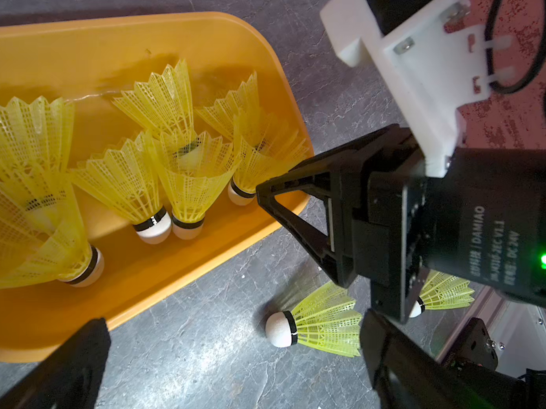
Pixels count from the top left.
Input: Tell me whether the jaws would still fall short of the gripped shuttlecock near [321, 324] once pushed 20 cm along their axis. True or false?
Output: false
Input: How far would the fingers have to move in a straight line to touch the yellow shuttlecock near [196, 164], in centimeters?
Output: It's 14.2 cm.
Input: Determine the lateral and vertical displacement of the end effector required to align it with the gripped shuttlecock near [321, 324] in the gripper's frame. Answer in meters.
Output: It's 0.077 m to the right and 0.126 m down.
